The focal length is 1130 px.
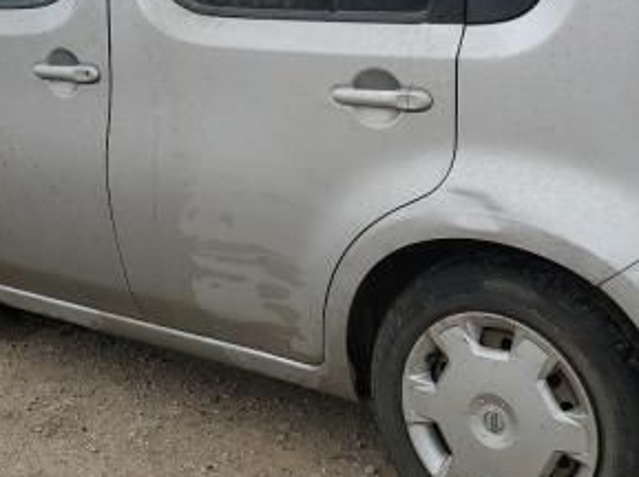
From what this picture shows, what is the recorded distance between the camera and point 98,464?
3.21 m

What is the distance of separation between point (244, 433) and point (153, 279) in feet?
1.83

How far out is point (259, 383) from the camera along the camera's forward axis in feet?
11.9

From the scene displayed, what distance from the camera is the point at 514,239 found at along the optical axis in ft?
7.76

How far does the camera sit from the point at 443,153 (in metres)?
2.47

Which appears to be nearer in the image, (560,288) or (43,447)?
(560,288)

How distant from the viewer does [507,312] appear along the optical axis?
2.46 m

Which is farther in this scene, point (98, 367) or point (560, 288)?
point (98, 367)

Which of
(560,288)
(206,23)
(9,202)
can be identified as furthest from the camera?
(9,202)

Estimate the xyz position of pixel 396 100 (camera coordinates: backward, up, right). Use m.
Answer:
(-2.51, 0.31, 0.17)

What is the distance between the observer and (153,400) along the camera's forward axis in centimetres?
355

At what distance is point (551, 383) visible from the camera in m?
2.49

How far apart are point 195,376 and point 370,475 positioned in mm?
825

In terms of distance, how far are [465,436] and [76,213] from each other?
50.6 inches

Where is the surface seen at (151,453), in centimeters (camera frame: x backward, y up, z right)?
(-325, -60, -47)

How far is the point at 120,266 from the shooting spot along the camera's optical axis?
10.4ft

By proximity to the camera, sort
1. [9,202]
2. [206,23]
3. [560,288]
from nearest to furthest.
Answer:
[560,288], [206,23], [9,202]

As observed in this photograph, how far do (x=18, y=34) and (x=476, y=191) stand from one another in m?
1.51

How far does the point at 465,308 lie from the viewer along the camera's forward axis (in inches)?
99.3

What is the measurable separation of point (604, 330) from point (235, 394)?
4.90ft

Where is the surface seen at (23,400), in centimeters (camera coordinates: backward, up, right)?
(-361, -50, -92)

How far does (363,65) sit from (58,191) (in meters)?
1.11
